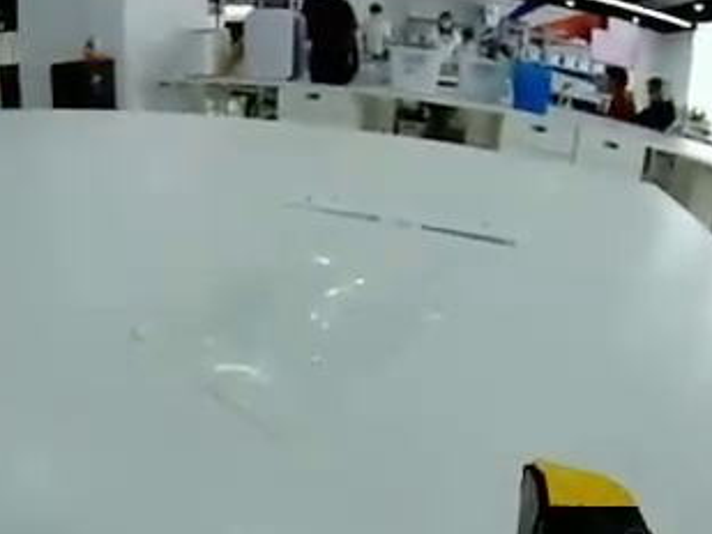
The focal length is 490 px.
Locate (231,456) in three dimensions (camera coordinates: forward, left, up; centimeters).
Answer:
(24.0, 6.2, -10.3)

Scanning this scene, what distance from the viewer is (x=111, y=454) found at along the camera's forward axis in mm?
221

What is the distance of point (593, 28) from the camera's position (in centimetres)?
555.4

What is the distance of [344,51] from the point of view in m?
2.450

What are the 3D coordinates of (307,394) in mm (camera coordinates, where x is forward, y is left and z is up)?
(296, 28, -80)

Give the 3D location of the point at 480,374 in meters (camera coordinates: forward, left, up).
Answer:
(0.337, -0.091, -0.076)

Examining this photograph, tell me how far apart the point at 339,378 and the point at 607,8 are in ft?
24.904

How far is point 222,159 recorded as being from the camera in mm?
814

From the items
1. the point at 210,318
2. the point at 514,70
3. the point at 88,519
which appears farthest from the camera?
the point at 514,70

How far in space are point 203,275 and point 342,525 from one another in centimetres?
27.7

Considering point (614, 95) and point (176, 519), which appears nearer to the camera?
point (176, 519)

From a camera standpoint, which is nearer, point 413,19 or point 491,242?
point 491,242

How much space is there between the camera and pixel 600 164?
2.278 metres

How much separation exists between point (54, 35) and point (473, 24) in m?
5.234

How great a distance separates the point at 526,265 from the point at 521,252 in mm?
41

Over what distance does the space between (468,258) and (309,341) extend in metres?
0.242

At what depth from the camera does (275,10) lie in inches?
91.60

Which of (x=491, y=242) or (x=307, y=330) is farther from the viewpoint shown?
(x=491, y=242)

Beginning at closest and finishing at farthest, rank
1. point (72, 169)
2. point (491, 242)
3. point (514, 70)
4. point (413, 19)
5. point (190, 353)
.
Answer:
point (190, 353) < point (491, 242) < point (72, 169) < point (514, 70) < point (413, 19)

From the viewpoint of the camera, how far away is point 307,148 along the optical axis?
3.132ft

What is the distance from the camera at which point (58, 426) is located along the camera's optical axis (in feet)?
0.746

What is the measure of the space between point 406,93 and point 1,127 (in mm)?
1896

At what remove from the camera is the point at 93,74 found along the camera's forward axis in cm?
224.3
